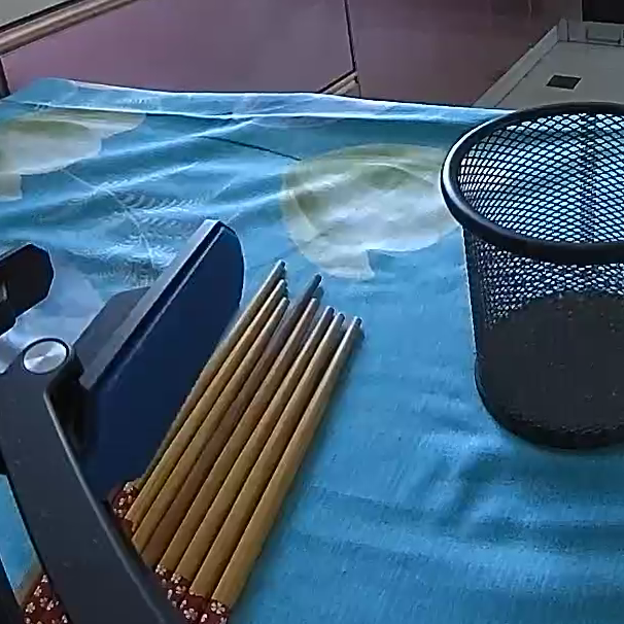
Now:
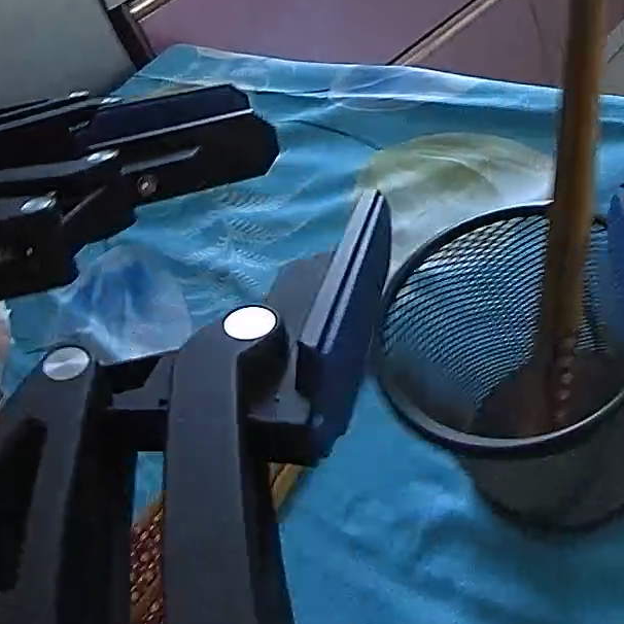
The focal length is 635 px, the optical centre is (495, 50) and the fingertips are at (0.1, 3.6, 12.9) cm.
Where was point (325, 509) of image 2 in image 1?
[343, 486]
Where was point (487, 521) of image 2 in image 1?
[527, 450]
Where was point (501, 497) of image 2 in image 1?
[550, 422]
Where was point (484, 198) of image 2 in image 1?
[422, 194]
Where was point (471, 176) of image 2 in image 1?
[404, 176]
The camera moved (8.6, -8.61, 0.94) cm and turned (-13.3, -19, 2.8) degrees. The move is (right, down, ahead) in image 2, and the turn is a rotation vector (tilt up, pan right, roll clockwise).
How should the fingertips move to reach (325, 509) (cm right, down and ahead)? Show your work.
Same point in image 1: (343, 486)
Lens distortion: too large to triangulate
Depth ≈ 20.6 cm
Right of the camera ≈ -7.1 cm
Down from the camera ≈ 19.1 cm
Offset = (right, down, depth) − fingertips = (-7.1, 19.1, 20.6) − (0.1, 3.6, 12.9) = (-7.2, 15.5, 7.7) cm
Would the fingertips close on that exact spot? no
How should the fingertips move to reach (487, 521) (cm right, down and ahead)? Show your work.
Same point in image 1: (527, 450)
Lens distortion: noticeable, but triangulation still works here
With the camera's turn undone = (527, 450) rotated by (13.3, 19, -2.8) degrees = (750, 281)
Disparity in x = 750 − 487 = 263 px
Pixels from centre = 750 − 495 = 255 px
Depth = (focal length × move right − pixels from centre × move ahead) ÷ disparity = (635 × 8.6 − 255 × 0.94) ÷ 263 = (5461 − 239.7) ÷ 263 = 5221.3 ÷ 263 = 19.9 cm
Right of the camera ≈ -0.3 cm
Down from the camera ≈ 18.5 cm
Offset = (right, down, depth) − fingertips = (-0.3, 18.5, 19.9) − (0.1, 3.6, 12.9) = (-0.4, 14.9, 7.0) cm
Would the fingertips close on that exact spot? no
